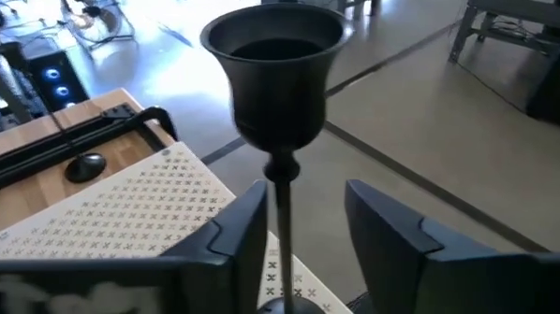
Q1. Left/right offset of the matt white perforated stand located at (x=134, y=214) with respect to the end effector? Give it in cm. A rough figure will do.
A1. Something like 17 centimetres left.

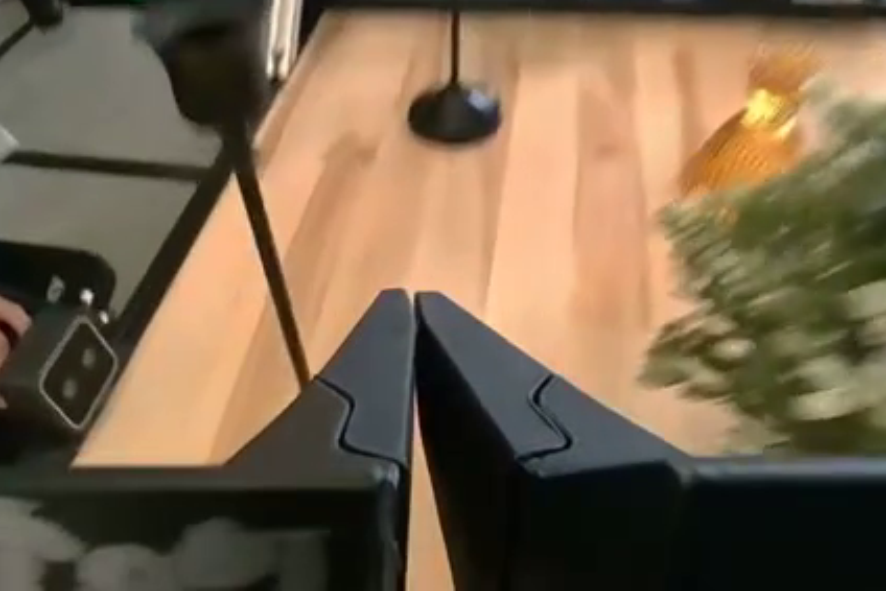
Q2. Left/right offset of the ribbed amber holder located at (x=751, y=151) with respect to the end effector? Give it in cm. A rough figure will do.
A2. Something like 22 centimetres right.

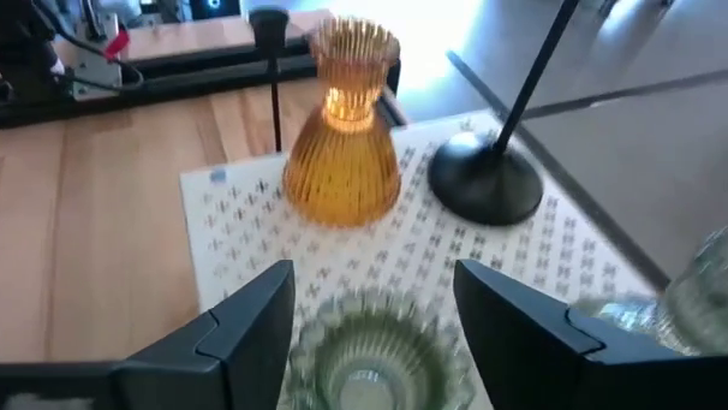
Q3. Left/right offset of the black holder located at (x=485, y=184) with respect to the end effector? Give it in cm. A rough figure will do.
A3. Something like 7 centimetres right.

